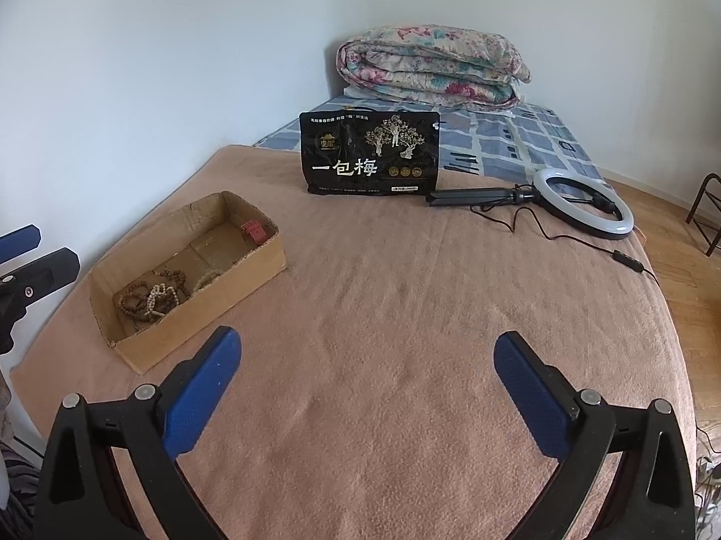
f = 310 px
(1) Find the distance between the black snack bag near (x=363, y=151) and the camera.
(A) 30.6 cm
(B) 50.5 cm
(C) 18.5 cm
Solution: (B) 50.5 cm
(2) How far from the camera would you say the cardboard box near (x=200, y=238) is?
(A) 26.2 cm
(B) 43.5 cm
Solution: (B) 43.5 cm
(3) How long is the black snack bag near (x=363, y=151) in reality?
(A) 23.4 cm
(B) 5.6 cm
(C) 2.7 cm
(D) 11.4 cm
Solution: (A) 23.4 cm
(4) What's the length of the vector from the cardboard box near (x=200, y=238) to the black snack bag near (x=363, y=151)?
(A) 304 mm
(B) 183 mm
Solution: (A) 304 mm
